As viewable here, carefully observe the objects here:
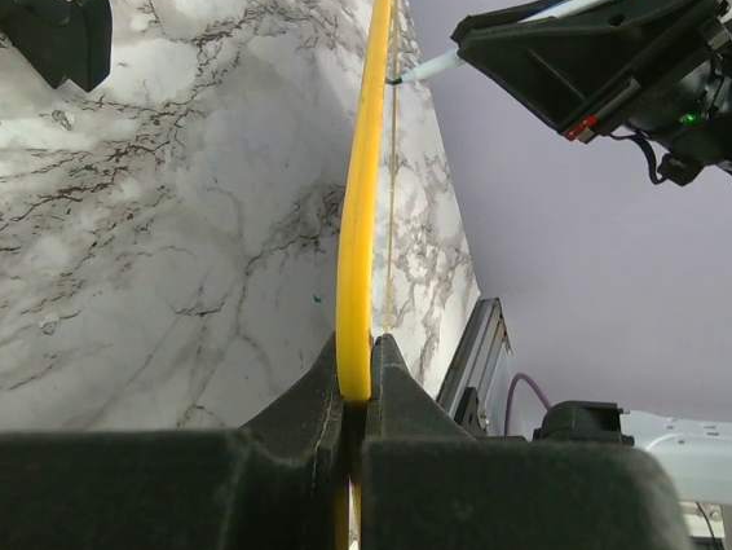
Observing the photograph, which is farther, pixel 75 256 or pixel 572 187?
pixel 572 187

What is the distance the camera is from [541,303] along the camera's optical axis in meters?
0.707

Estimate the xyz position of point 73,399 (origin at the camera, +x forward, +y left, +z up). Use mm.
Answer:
(161, 92, -39)

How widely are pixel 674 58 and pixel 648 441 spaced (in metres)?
0.310

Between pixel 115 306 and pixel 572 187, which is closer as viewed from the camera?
pixel 115 306

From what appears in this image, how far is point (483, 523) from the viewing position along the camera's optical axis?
29mm

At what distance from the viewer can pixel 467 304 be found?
1.988 ft

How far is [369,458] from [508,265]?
69.6cm

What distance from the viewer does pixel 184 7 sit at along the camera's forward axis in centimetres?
23.5

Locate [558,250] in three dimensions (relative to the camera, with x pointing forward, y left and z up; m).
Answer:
(0.668, -0.258, 0.033)

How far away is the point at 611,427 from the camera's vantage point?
44.5 cm

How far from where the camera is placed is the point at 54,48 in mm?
158

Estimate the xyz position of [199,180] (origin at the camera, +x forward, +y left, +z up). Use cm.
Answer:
(22.7, 7.3, 4.2)

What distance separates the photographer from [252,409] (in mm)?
236

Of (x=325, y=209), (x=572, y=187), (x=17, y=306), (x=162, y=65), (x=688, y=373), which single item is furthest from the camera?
(x=688, y=373)

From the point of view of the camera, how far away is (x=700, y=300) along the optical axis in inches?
25.00

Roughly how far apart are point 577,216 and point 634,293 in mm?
132

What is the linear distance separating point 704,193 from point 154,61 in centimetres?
61.3

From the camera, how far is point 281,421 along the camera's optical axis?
8.2 centimetres

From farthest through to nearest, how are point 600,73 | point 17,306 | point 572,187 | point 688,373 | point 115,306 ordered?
point 688,373 → point 572,187 → point 600,73 → point 115,306 → point 17,306

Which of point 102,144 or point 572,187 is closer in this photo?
point 102,144

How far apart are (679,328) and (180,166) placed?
0.677 metres

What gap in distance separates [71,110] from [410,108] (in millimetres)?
393
